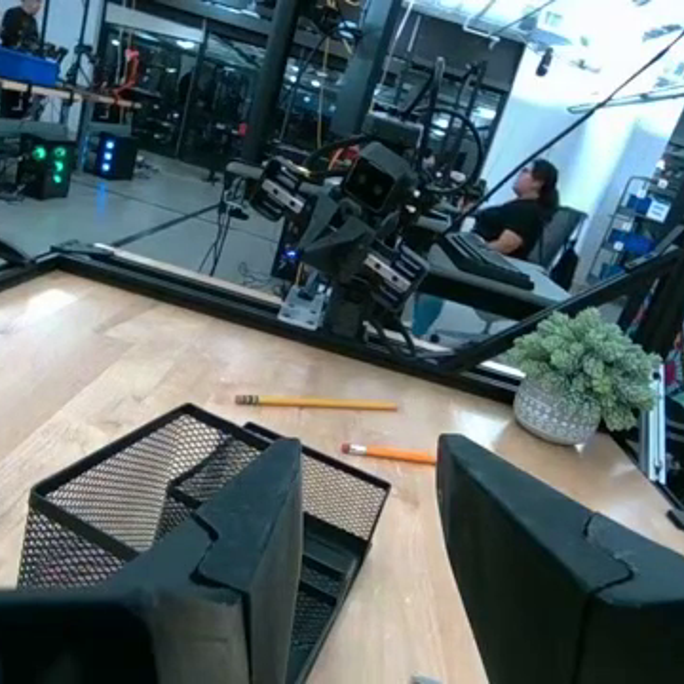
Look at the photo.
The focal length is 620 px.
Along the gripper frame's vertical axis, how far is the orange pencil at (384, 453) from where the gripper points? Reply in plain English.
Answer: Go 21.2cm down.
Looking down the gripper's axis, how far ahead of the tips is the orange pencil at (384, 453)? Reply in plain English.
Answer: 37.4cm from the fingertips.
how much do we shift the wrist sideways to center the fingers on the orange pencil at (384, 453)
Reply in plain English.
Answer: From here, 5.3cm right.
